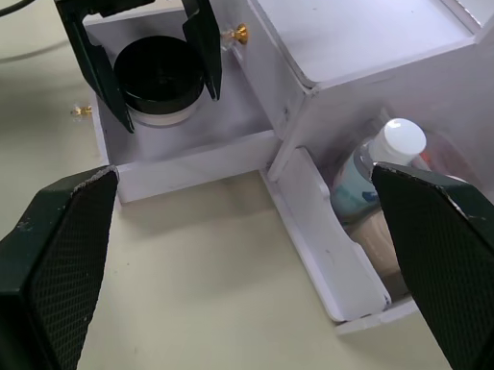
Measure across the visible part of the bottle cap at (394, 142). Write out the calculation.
Physical span ≈ 2.0 cm
Edges: (382, 130), (411, 159)
Apparent span = √((411 - 382)² + (159 - 130)²) = 41 px
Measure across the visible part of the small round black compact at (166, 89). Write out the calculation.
Physical span ≈ 7.1 cm
Edges: (147, 37), (178, 122)
Apparent span = √((178 - 147)² + (122 - 37)²) = 90 px
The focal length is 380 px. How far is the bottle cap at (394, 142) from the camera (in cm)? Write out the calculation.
Distance = focal length × physical span / apparent span = 380 × 2.0 / 41 = 18.5 cm
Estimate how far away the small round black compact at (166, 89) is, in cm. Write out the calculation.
Distance = focal length × physical span / apparent span = 380 × 7.1 / 90 = 30.0 cm
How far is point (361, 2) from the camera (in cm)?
24.7
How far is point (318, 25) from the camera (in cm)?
23.0
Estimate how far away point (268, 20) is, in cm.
22.9
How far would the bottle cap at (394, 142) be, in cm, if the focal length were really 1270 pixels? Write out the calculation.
Distance = focal length × physical span / apparent span = 1270 × 2.0 / 41 = 62.0 cm
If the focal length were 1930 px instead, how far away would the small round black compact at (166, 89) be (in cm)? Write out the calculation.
Distance = focal length × physical span / apparent span = 1930 × 7.1 / 90 = 152.3 cm
